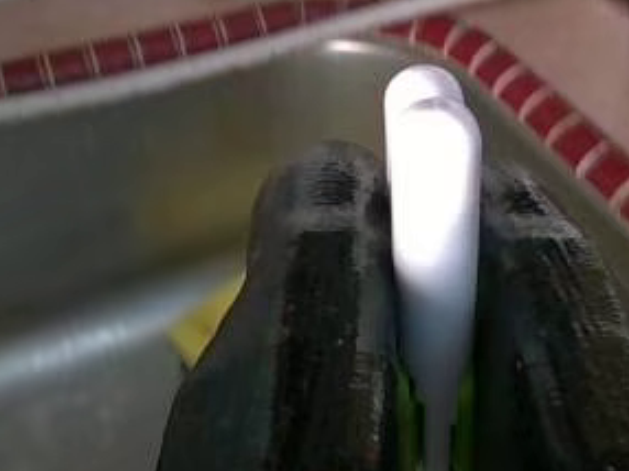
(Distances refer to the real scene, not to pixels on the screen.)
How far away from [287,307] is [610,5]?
1.198 ft

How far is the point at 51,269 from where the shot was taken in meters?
0.42

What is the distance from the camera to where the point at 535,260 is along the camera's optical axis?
0.07 meters

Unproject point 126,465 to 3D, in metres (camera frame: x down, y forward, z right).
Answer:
(0.103, 0.417, -0.085)

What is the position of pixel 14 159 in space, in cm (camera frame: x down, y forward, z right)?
(-3.2, 37.4, -12.6)

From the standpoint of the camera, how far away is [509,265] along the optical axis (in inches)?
2.92

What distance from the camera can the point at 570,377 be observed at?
0.209 ft

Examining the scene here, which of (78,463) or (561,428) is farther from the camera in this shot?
(78,463)

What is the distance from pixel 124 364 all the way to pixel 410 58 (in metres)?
0.20

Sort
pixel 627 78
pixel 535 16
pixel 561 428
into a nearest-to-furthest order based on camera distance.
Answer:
1. pixel 561 428
2. pixel 627 78
3. pixel 535 16

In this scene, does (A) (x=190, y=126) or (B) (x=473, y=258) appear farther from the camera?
(A) (x=190, y=126)

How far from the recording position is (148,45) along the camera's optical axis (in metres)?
0.38

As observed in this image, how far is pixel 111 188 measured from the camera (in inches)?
15.82

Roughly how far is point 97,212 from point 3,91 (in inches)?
2.87

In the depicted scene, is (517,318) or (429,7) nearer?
(517,318)

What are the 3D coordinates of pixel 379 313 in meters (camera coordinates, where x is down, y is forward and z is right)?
(0.006, 0.071, 0.005)

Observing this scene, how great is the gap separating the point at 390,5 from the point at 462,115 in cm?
33.2

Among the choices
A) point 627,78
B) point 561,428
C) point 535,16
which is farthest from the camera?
point 535,16

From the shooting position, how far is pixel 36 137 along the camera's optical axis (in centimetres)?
37.0

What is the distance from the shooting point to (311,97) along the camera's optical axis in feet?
1.31

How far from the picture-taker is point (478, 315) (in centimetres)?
8.0

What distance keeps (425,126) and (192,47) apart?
33.0 centimetres

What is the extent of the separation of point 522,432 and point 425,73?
3.1 centimetres
